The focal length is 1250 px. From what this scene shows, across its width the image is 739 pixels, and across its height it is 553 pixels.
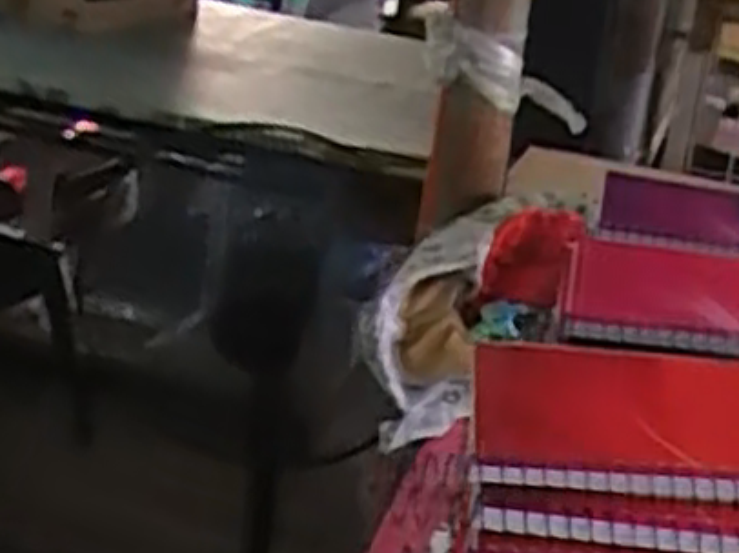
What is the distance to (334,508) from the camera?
1.748 metres

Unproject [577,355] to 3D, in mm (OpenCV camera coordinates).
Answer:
(71, 27, 425)

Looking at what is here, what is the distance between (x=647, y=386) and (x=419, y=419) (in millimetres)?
566

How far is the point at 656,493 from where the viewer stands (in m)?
0.364

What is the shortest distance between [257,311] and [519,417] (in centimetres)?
89.0

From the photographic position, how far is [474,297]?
102.3cm

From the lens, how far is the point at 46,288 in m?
2.391

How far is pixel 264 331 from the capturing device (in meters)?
1.242

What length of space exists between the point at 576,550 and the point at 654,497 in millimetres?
28

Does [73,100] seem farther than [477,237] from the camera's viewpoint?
Yes

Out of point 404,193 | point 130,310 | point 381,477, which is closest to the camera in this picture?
point 381,477

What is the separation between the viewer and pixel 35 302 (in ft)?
7.827

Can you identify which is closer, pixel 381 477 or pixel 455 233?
pixel 455 233

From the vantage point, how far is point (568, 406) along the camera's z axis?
1.292 ft

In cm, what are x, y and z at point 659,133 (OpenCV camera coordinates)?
(48.7, -24.0, 208.7)

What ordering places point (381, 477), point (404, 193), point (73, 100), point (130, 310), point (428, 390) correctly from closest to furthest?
point (428, 390), point (381, 477), point (404, 193), point (73, 100), point (130, 310)

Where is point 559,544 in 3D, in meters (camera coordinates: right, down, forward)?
(0.056, 0.080, 0.365)

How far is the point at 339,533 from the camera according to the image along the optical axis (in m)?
1.784

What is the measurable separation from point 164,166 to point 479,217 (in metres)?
1.298

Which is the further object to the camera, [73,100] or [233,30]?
[233,30]

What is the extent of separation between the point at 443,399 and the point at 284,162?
1122mm

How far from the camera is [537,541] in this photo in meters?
0.364
